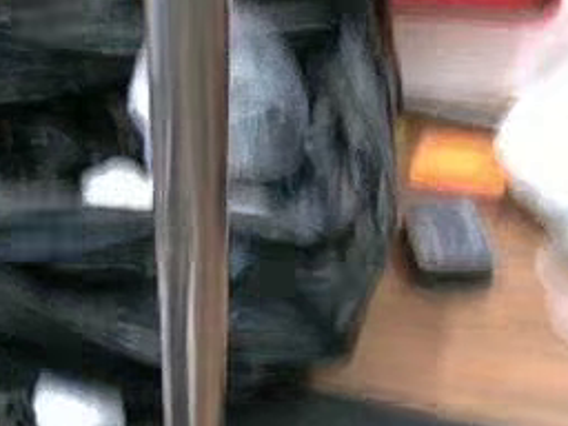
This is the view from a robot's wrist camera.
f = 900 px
(1) What's the depth of point x=72, y=174 in this frame? Give it in inches. Use a full sentence.
Solution: Point x=72, y=174 lies at roughly 38.3 inches from the camera.
(2) How distant is point x=169, y=274 from point x=424, y=325? Give it in inches. Use a full sentence.
Solution: Measured point to point, point x=424, y=325 and point x=169, y=274 are 31.8 inches apart.
(3) Say the depth of point x=453, y=407. Give it in inches. Use a full sentence.
Solution: The distance between the lens and point x=453, y=407 is 33.8 inches.
(4) Tell me the distance between the camera and point x=424, y=325. Give it in inches. Use a full sentence.
Solution: From where the picture was taken, point x=424, y=325 is about 38.3 inches away.
(5) How far is point x=89, y=249 away from point x=14, y=198? Give it in inches. Use a full sentence.
Solution: Measured in 3D, the distance from point x=89, y=249 to point x=14, y=198 is 3.6 inches.
